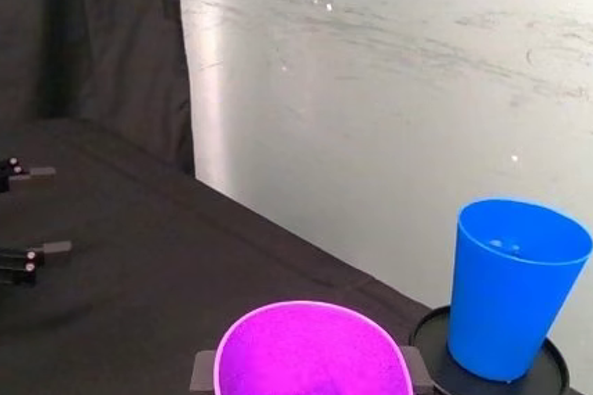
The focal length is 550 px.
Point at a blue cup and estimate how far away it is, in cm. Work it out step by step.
Location: (499, 236)
Edges: (460, 363), (539, 205)
Apparent span = √((539 − 460)² + (363 − 205)²) = 177 px
Physical span ≈ 9.5 cm
Distance from the camera = focal length × physical span ÷ apparent span = 550 × 9.5 ÷ 177 = 29.5 cm
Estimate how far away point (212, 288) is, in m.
0.499
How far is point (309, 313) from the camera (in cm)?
16.4
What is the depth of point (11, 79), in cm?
81.1
